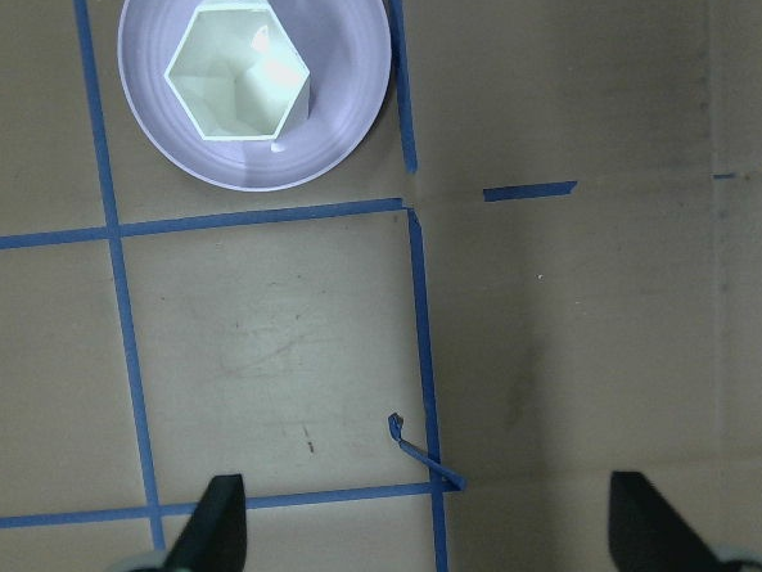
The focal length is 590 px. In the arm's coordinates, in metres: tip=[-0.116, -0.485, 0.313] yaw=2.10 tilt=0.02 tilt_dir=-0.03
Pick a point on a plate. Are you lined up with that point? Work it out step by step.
Plate: at (348, 124)
Where the gripper would land: (403, 289)
Error right in the image ~ -0.040 m
Error up in the image ~ 0.129 m
Image right, in the arm's axes = (cos(yaw), sin(yaw)) = (cos(2.10), sin(2.10)) = (-0.505, 0.863)
Image up, in the arm's axes = (-sin(yaw), cos(yaw)) = (-0.863, -0.505)
Move = error right * image right + error up * image up = -0.040 * (-0.505, 0.863) + 0.129 * (-0.863, -0.505) = (-0.091, -0.100) m
Goal = tip + move = (-0.116, -0.485) + (-0.091, -0.100) = (-0.207, -0.585) m
Length of the move = sqrt((-0.091)**2 + (-0.100)**2) = 0.135 m
Lined up (within 0.02 m)? 0.135 >= 0.02, so no
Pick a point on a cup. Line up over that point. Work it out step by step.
Cup: at (237, 73)
Where the gripper would land: (403, 289)
Error right in the image ~ -0.125 m
Error up in the image ~ 0.168 m
Image right, in the arm's axes = (cos(yaw), sin(yaw)) = (cos(2.10), sin(2.10)) = (-0.505, 0.863)
Image up, in the arm's axes = (-sin(yaw), cos(yaw)) = (-0.863, -0.505)
Move = error right * image right + error up * image up = -0.125 * (-0.505, 0.863) + 0.168 * (-0.863, -0.505) = (-0.082, -0.193) m
Goal = tip + move = (-0.116, -0.485) + (-0.082, -0.193) = (-0.198, -0.678) m
Length of the move = sqrt((-0.082)**2 + (-0.193)**2) = 0.210 m
Lined up before moving (within 0.02 m)? 0.210 >= 0.02, so no
